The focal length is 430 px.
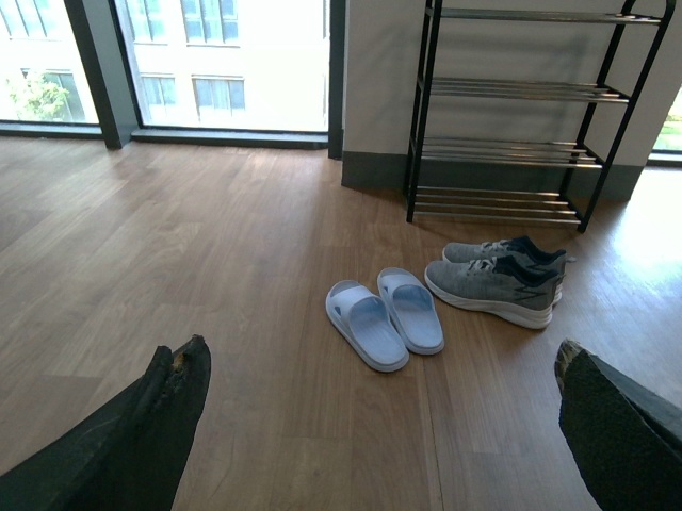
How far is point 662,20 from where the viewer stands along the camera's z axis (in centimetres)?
92.5

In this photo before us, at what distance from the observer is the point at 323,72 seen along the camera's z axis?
5.764 ft

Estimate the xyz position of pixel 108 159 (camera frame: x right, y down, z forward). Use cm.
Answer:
(-90.3, -39.4, 163.6)

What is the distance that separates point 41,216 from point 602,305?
1467 millimetres

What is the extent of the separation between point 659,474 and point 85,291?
1.031 metres

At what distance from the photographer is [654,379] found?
2.359ft

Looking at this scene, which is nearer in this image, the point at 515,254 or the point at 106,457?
the point at 106,457

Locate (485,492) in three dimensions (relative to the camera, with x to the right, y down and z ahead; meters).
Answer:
(0.193, 0.311, 0.565)

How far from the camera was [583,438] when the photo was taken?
3.43 inches

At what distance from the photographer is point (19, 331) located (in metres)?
0.806

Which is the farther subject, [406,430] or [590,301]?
[590,301]

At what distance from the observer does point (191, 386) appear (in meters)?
0.087

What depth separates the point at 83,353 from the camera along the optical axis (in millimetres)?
756

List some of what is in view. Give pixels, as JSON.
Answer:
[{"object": "black shoe rack", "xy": [513, 106]}]

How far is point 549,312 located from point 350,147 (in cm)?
77.2

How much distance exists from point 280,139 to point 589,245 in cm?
119.6

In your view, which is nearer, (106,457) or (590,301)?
(106,457)

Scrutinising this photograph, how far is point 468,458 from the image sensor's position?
60.5cm
